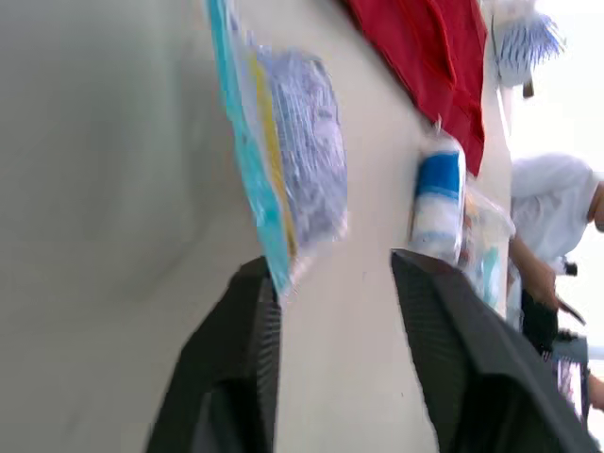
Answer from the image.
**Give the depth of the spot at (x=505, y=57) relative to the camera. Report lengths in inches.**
around 24.6 inches

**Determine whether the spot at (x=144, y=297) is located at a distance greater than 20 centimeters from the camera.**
no

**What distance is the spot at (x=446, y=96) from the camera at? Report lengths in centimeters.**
around 29.5 centimeters

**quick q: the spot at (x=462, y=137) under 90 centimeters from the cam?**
yes

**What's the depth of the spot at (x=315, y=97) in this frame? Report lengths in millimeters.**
around 125 millimeters

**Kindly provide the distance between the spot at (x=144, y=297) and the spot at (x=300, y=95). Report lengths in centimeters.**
around 7.5 centimeters

